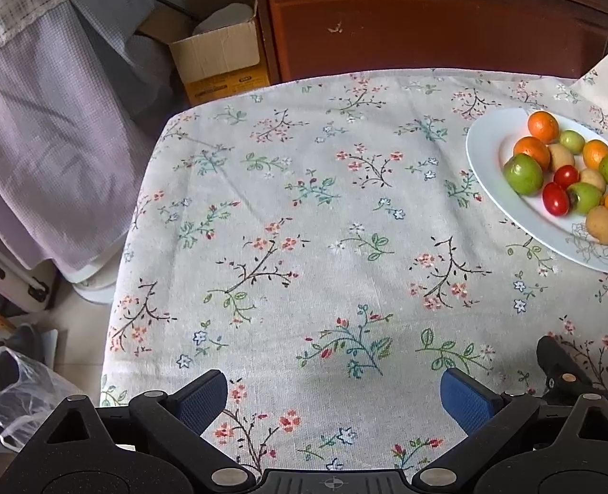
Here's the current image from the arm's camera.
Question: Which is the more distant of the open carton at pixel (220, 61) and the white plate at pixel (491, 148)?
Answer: the open carton

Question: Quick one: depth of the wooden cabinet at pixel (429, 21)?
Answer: 30.9 cm

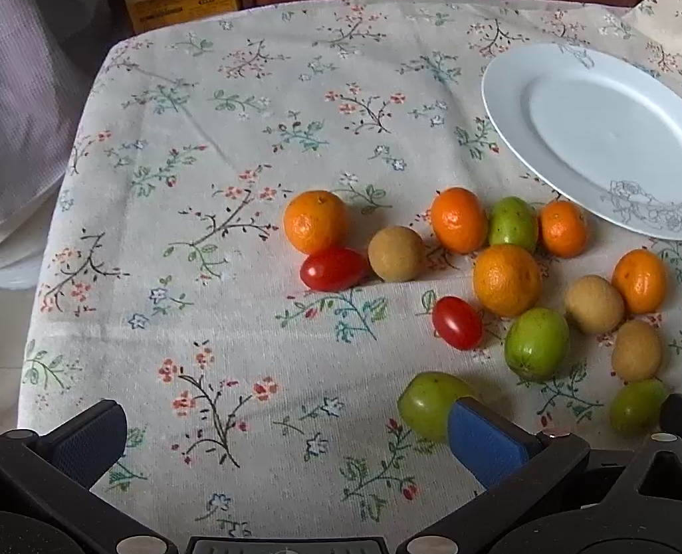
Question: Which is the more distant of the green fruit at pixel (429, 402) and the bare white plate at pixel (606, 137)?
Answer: the bare white plate

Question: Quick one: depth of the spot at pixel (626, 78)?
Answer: 33.8 cm

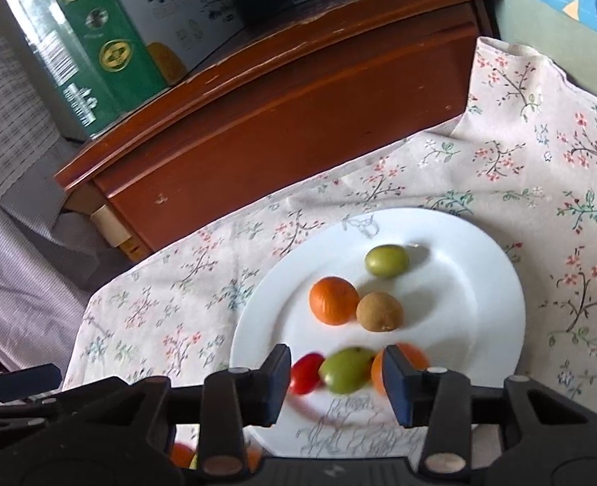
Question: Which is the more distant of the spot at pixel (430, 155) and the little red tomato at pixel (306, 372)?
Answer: the spot at pixel (430, 155)

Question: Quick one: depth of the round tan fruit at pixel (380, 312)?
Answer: 22.1 cm

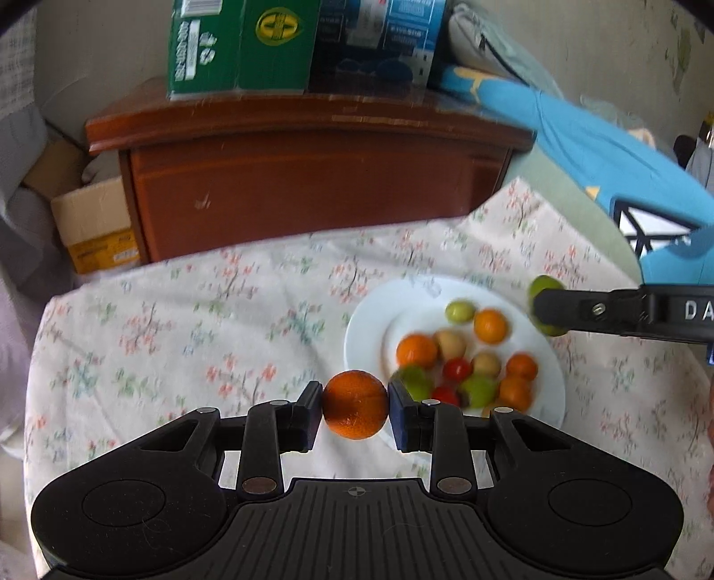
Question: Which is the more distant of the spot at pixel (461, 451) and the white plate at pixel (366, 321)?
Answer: the white plate at pixel (366, 321)

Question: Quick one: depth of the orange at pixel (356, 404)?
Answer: 13.7 cm

